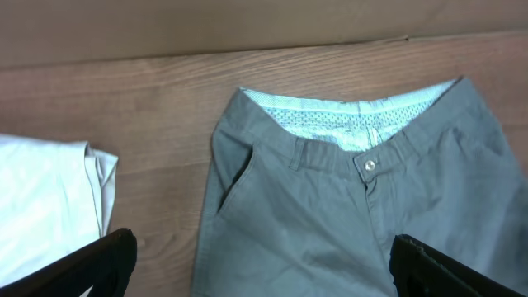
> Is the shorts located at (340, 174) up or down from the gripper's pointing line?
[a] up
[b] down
[b] down
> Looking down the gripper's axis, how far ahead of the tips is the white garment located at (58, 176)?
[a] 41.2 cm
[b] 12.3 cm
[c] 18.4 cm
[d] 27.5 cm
[c] 18.4 cm
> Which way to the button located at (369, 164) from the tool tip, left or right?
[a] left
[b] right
[b] right
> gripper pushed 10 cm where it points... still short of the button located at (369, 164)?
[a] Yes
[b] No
[a] Yes
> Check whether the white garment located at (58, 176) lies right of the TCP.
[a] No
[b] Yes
[a] No
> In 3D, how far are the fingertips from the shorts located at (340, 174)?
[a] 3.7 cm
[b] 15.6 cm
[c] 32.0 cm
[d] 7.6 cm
[c] 32.0 cm
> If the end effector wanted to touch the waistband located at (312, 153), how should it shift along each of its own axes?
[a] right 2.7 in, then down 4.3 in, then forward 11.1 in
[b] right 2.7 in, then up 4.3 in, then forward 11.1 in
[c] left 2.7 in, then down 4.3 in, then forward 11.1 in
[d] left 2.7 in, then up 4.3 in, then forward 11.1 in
[a] right 2.7 in, then down 4.3 in, then forward 11.1 in
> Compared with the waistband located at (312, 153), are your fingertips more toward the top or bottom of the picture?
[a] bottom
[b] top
[a] bottom
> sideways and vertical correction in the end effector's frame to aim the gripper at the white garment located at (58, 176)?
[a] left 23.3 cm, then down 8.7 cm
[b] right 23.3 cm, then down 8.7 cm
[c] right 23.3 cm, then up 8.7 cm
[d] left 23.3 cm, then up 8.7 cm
[a] left 23.3 cm, then down 8.7 cm
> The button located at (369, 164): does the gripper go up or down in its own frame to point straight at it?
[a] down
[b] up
[a] down
